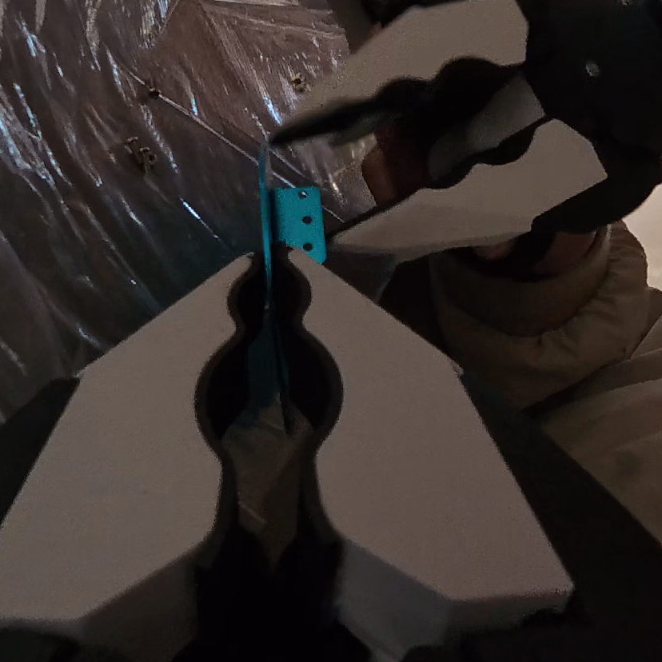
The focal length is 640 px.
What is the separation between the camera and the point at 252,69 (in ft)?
0.79

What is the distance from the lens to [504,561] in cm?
7.2

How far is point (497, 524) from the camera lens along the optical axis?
0.249 ft

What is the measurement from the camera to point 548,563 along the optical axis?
7.2 centimetres

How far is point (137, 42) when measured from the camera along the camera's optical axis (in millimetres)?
180

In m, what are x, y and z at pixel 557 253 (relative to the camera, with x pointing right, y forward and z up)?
(0.097, 0.288, 0.035)

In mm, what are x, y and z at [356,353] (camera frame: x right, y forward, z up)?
(3, 102, -3)

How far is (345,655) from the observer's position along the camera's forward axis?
7.42 inches

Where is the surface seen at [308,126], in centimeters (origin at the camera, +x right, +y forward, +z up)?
(-0.7, 17.1, 5.5)

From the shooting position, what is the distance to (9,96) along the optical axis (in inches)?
5.28

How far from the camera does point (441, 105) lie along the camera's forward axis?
0.22 m

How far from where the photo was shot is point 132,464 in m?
0.08
